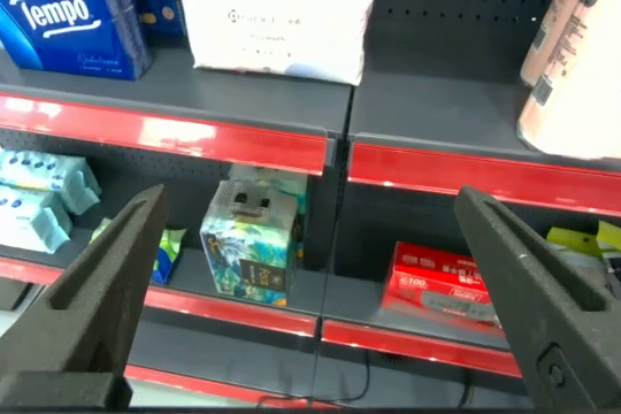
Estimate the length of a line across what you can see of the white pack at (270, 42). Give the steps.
Actual size ~ 19.4 cm
Opposite edges: (190, 42), (362, 42)
Apparent size = 362 - 190 = 172 px
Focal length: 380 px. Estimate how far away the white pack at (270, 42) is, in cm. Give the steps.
Distance = focal length * actual size / apparent size = 380 * 19.4 / 172 = 42.9 cm
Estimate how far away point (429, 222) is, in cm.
79.7
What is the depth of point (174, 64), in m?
0.461
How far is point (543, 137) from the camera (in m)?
0.350
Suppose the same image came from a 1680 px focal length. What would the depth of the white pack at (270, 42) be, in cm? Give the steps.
Distance = focal length * actual size / apparent size = 1680 * 19.4 / 172 = 189.5 cm
